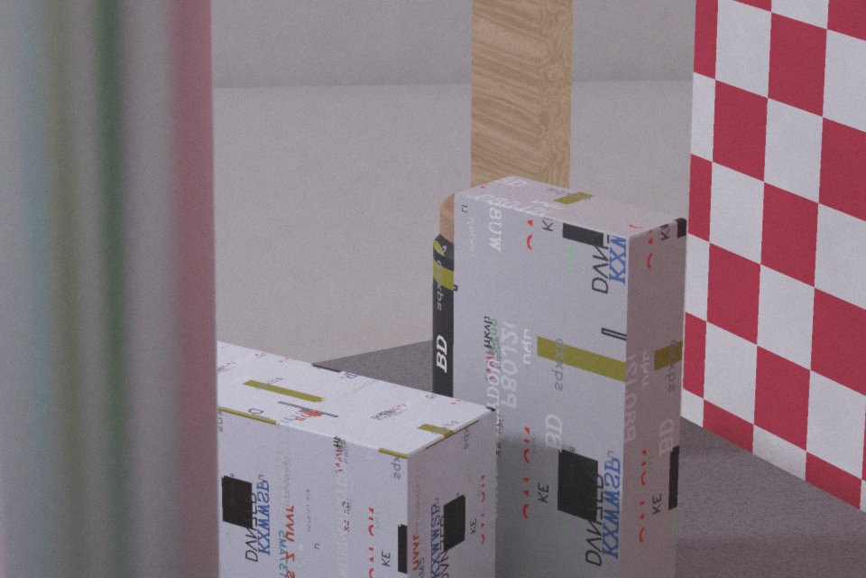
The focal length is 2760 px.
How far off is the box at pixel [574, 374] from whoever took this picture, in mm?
approx. 1122 mm

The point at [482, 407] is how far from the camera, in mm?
approx. 1130 mm

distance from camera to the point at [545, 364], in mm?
approx. 1132 mm

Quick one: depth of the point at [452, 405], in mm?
approx. 1132 mm

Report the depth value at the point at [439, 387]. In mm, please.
approx. 1323 mm

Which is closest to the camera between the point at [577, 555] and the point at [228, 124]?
the point at [577, 555]

